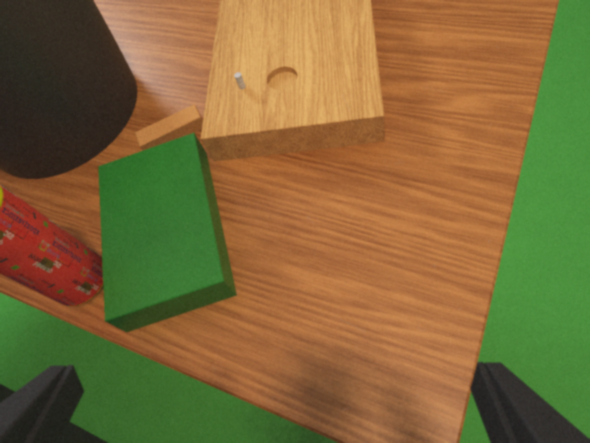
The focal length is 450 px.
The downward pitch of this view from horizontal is 59 deg.
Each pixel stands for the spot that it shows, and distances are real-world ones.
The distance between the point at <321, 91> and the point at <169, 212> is 7.0 inches.
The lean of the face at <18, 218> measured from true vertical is 0 deg.
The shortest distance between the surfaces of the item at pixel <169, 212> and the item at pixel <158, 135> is 1.0 inches.
